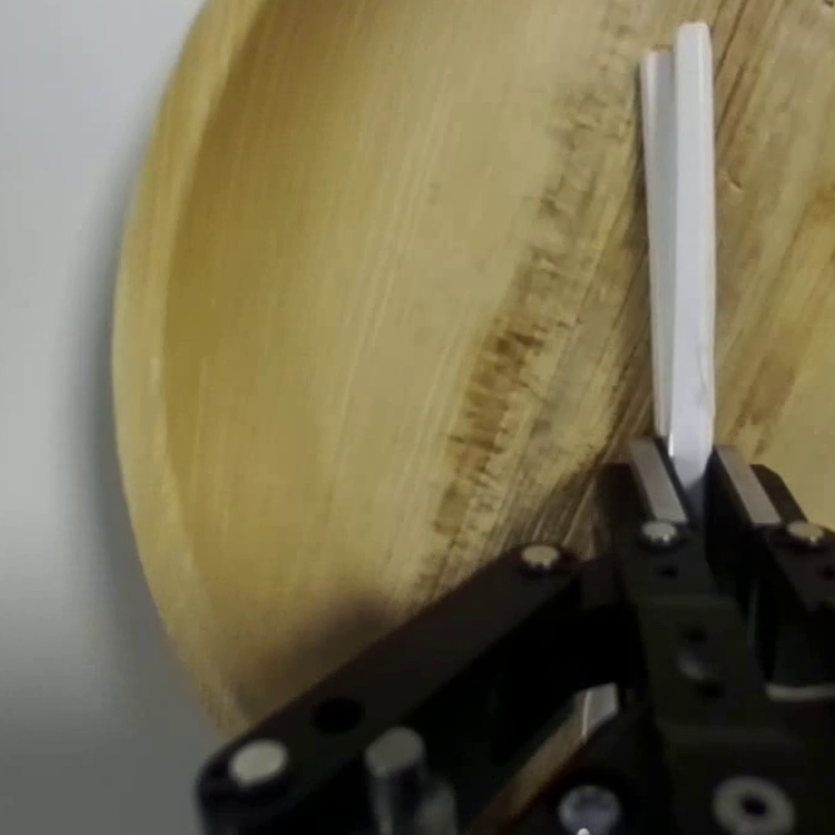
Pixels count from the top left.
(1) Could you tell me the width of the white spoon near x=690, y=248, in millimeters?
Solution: 12
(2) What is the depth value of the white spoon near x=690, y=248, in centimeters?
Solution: 16.5
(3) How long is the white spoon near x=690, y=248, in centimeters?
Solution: 8.3
